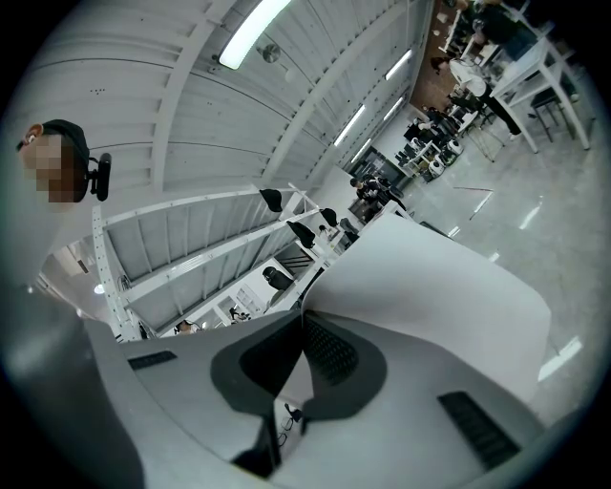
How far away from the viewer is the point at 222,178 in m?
1.67

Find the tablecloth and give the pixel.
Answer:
(429, 287)

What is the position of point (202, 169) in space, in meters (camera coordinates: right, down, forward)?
(-1.192, -0.834, 1.347)

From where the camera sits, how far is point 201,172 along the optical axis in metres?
1.36

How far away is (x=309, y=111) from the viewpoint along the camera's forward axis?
158.1 cm

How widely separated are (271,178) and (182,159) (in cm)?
137.8

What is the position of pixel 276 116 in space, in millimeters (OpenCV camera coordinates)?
(-392, -1645, 1509)

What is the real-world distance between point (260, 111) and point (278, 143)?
65.2 centimetres

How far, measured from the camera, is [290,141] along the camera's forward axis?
6.137 ft

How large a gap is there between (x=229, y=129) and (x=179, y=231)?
128.4cm

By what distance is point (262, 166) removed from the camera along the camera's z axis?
209.1 cm

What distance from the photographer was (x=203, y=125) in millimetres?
984

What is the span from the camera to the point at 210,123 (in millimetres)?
1021

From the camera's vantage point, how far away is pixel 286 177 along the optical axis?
2.51m

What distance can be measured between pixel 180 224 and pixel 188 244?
0.711ft
